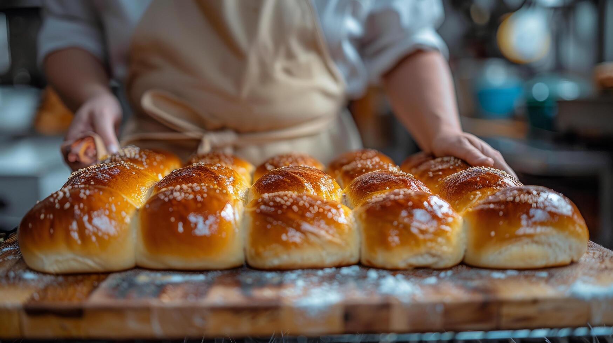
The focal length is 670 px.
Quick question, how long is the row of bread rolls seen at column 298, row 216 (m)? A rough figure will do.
0.43 m

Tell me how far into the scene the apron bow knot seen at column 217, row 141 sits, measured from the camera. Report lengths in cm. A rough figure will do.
73 cm

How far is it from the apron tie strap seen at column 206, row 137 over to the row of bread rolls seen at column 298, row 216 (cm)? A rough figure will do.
24 cm

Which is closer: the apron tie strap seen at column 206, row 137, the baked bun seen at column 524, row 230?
the baked bun

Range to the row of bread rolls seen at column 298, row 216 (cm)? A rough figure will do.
52 cm

